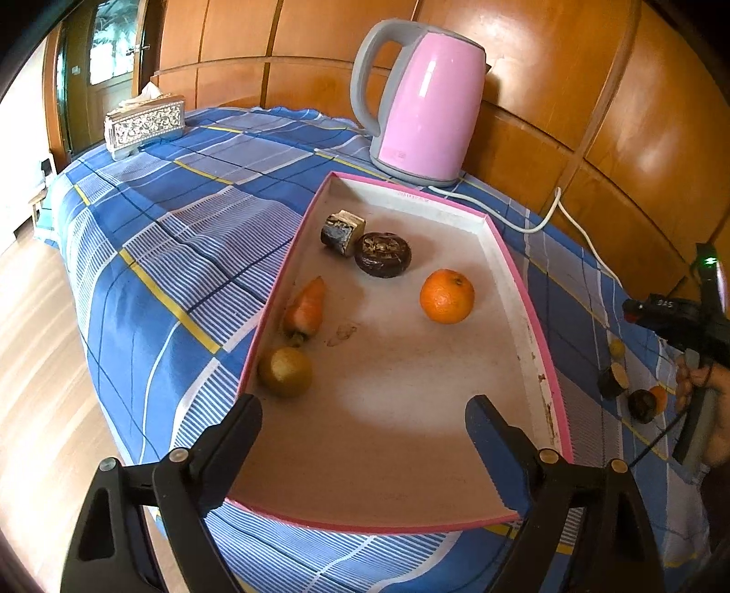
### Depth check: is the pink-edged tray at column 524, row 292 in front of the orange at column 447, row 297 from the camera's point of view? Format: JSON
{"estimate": false}

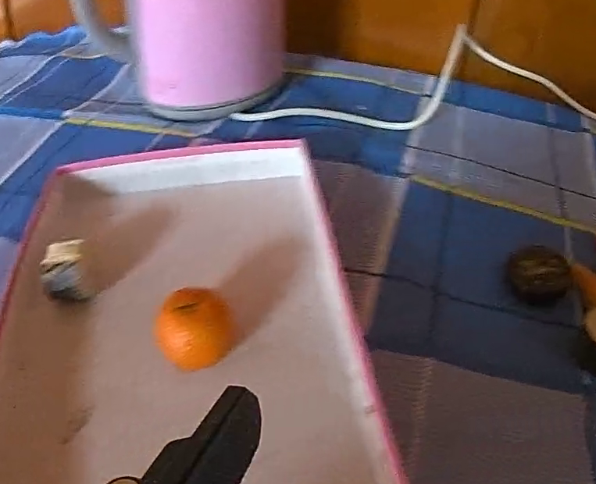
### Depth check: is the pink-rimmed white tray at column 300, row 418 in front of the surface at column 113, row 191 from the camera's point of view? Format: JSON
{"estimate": true}

